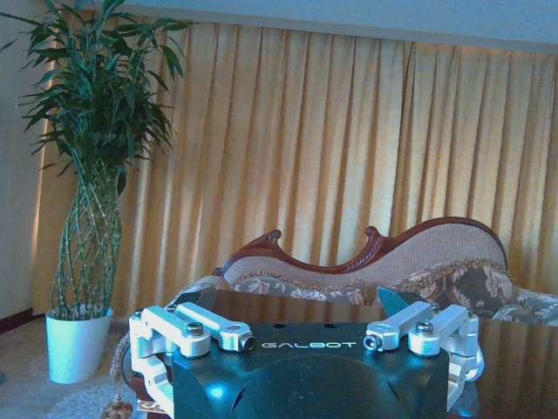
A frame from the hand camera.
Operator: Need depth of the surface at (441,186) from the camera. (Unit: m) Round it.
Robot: Around 2.57 m.
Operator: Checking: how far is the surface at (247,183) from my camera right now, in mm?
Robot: Its depth is about 2559 mm.
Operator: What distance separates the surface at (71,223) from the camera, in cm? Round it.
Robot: The depth is 183 cm.
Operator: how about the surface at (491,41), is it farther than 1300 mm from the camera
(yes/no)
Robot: Yes
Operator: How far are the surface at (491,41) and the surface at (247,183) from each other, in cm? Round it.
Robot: roughly 198 cm
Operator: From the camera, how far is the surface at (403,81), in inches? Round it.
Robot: I'd say 100 in.
